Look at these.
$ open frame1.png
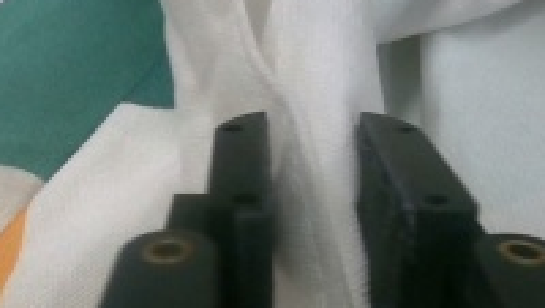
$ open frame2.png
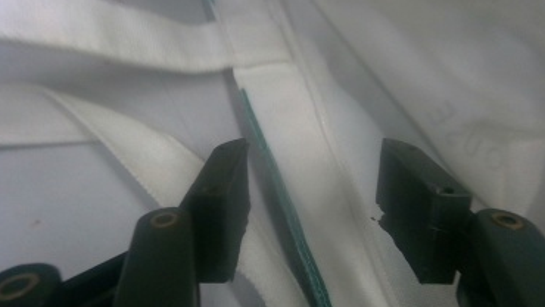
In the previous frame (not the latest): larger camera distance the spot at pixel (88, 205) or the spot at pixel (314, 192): the spot at pixel (88, 205)
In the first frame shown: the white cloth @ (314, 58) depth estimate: 0.113 m
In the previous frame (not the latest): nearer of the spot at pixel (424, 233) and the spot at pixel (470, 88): the spot at pixel (424, 233)
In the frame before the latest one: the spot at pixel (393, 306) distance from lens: 0.081 m
